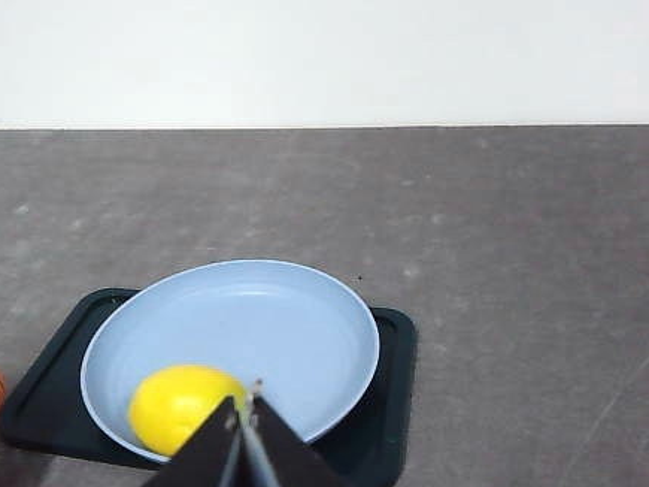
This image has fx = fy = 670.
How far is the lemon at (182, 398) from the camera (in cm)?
37.9
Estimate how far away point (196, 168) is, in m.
0.748
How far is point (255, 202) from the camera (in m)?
0.669
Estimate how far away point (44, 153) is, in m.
0.831
